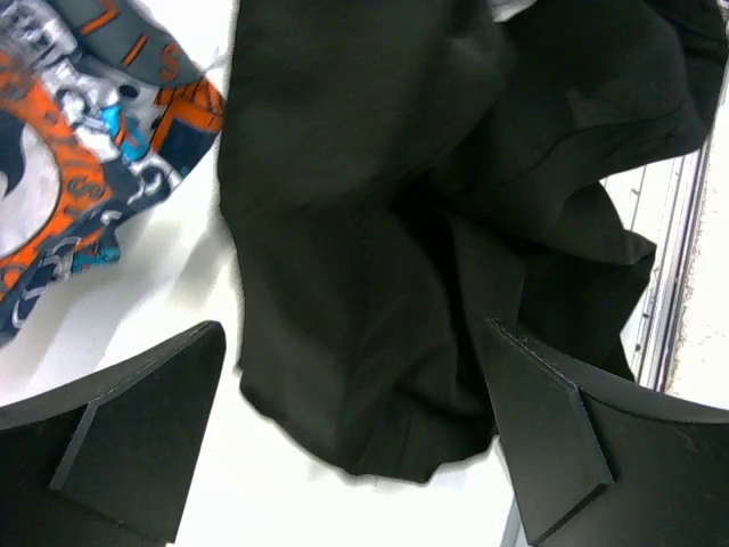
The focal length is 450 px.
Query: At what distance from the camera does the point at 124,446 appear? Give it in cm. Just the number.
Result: 9.0
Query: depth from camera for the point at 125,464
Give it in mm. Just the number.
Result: 90
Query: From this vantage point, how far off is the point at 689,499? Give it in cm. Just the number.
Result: 5.7
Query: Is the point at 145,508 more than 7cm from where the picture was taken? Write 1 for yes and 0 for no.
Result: 1
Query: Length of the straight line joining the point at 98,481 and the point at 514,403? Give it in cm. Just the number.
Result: 9.5
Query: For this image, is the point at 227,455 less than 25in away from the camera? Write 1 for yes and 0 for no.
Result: 1
